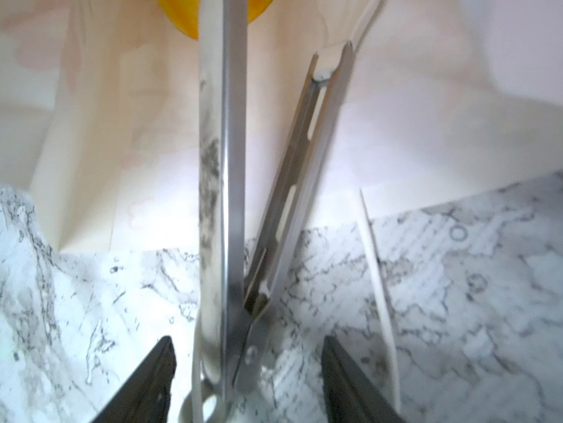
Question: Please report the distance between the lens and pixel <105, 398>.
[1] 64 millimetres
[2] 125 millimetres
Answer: [2] 125 millimetres

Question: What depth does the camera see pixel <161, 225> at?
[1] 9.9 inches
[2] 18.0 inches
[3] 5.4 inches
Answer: [3] 5.4 inches

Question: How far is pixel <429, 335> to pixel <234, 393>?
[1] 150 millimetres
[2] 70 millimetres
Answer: [2] 70 millimetres

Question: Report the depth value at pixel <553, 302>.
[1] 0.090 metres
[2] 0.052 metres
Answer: [1] 0.090 metres

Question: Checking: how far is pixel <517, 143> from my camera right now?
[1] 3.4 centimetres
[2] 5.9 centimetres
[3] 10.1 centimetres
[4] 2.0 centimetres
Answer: [3] 10.1 centimetres

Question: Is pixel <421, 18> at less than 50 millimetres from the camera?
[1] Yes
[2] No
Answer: [2] No

